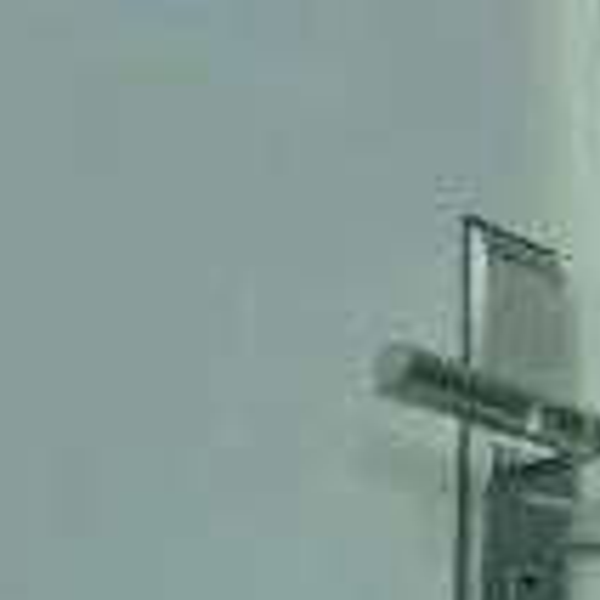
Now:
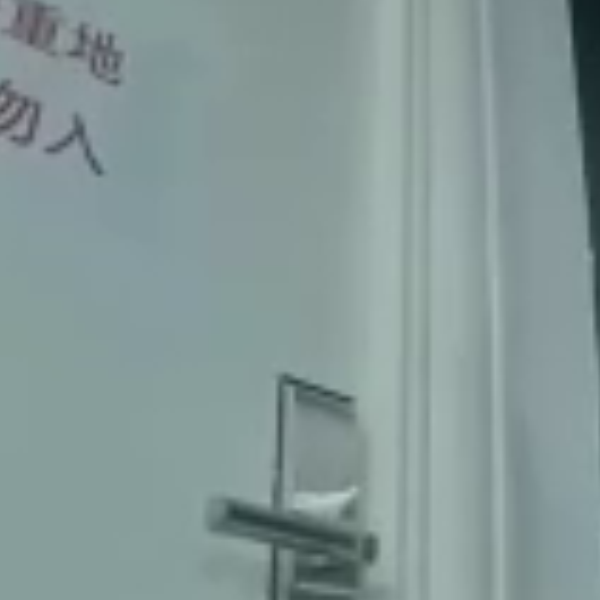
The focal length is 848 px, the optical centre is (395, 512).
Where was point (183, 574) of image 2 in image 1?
[351, 455]
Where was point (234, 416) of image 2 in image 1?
[412, 252]
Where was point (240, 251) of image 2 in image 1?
[408, 55]
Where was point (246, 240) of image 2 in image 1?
[415, 43]
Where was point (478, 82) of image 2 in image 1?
out of view
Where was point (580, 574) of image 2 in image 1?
out of view
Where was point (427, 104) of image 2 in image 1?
out of view
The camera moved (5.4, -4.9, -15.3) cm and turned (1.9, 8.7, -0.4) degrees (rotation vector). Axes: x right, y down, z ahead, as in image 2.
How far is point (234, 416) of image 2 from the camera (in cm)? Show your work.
Same point in image 1: (412, 252)
Lens distortion: small
With the camera's turn undone = (412, 252) rotated by (-1.9, -8.7, 0.4) degrees = (285, 280)
Shift in y = 280 - 416 = -136 px
Pixels from centre = 280 - 512 = -232 px
Depth = (focal length * move down - pixels from centre * move ahead) / shift = (848 * (-4.9) - (-232) * (-15.3)) / (-136) = (-4155.2 - 3549.6) / (-136) = -7704.8 / (-136) = 56.7 cm
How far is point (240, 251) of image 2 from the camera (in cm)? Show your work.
Same point in image 1: (408, 55)
Lens distortion: too large to triangulate
Depth ≈ 59.5 cm
